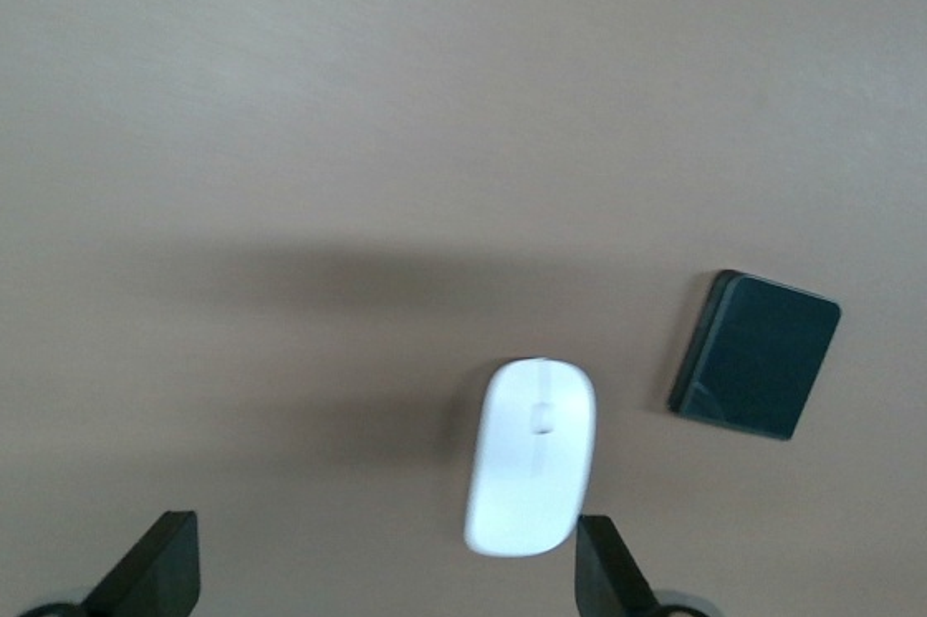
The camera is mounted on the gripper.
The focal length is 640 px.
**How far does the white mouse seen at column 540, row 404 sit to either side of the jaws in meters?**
0.067 metres right

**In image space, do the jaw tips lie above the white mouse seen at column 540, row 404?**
no

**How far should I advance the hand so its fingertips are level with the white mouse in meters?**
0.164 metres

